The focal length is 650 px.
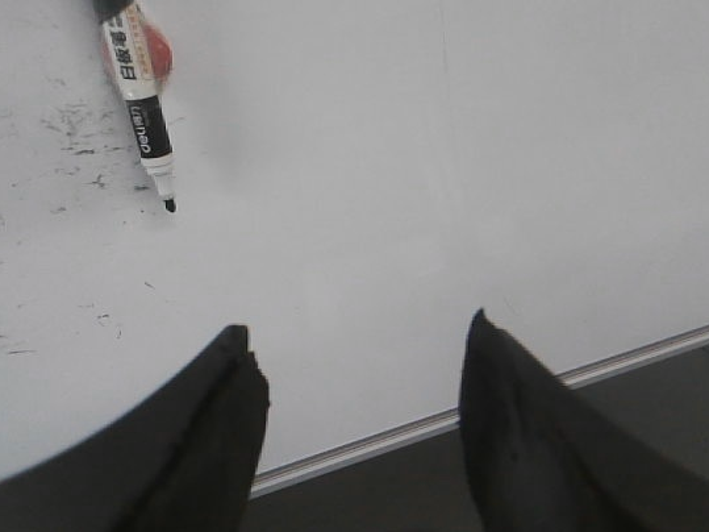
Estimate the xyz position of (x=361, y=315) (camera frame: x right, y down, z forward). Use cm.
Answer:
(0.4, 3.0, 39.4)

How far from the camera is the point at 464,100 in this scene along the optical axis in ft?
1.141

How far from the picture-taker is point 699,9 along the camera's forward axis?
0.349 m

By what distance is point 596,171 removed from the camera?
380 millimetres

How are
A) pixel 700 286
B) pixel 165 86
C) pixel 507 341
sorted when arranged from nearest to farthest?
1. pixel 507 341
2. pixel 165 86
3. pixel 700 286

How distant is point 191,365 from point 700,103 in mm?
371

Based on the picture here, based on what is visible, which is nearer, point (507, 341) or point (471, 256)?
point (507, 341)

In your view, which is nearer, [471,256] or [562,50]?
[562,50]

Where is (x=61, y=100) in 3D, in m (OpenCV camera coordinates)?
(-0.138, -0.078, 0.305)

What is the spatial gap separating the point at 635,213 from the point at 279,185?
0.217m

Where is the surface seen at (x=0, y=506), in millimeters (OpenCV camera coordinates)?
(-31, 21, 60)

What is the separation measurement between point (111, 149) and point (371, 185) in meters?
0.136

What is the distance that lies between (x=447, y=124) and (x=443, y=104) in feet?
0.037

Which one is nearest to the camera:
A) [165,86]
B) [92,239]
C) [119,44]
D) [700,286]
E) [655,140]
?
[119,44]

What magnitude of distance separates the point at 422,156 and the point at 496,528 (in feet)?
0.915

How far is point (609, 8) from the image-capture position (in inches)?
13.33

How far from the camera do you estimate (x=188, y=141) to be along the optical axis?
32.7cm

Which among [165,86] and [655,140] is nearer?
[165,86]

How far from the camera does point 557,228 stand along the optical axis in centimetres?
39.2

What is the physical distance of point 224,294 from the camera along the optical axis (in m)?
0.370

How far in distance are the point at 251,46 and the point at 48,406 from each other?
23.0 cm

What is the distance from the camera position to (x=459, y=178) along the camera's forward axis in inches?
14.49

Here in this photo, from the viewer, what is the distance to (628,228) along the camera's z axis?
396 mm
